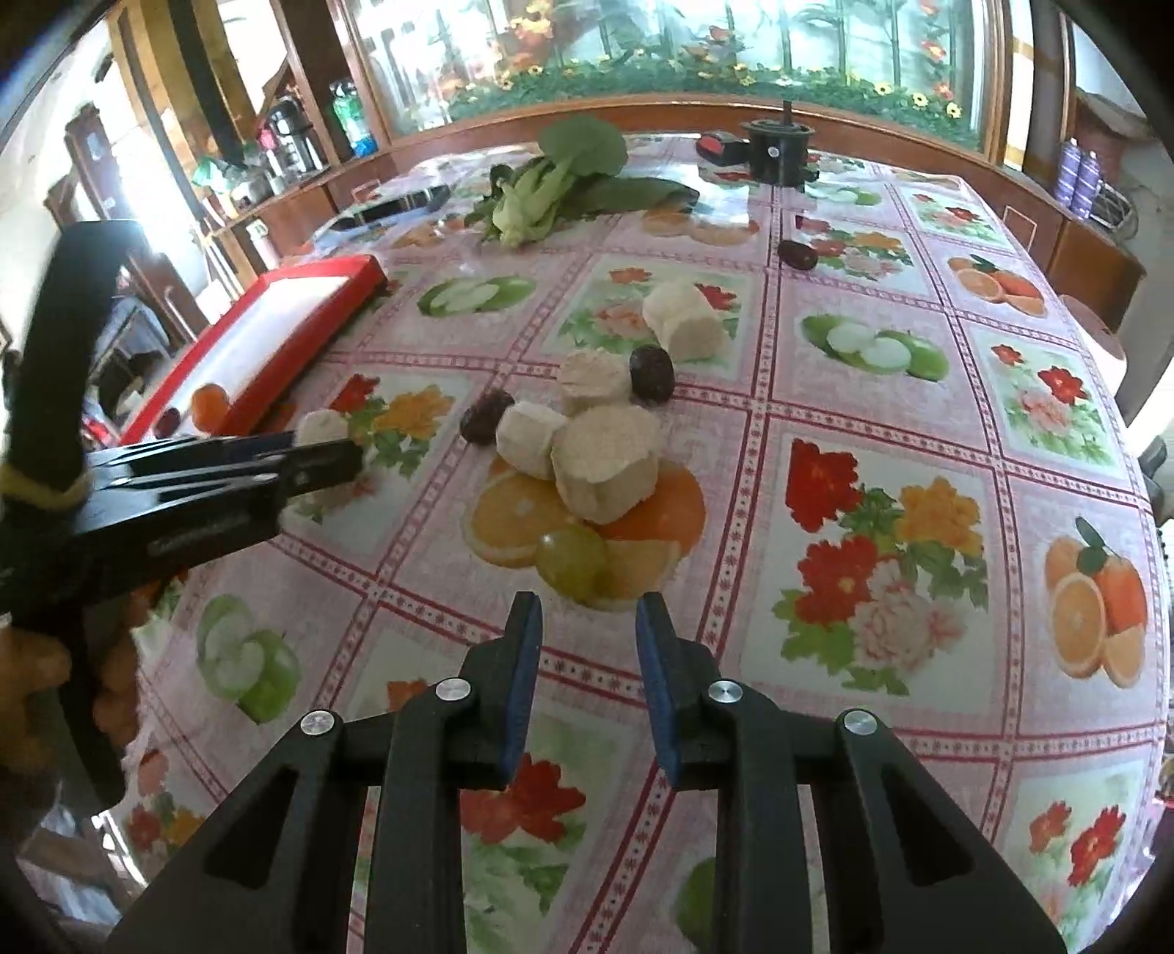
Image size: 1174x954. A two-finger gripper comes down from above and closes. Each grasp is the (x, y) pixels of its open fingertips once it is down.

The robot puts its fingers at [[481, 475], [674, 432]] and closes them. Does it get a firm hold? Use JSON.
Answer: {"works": true}

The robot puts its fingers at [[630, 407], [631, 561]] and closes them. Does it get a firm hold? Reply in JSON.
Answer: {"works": true}

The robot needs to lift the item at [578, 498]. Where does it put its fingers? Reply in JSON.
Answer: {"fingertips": [[477, 452], [697, 459]]}

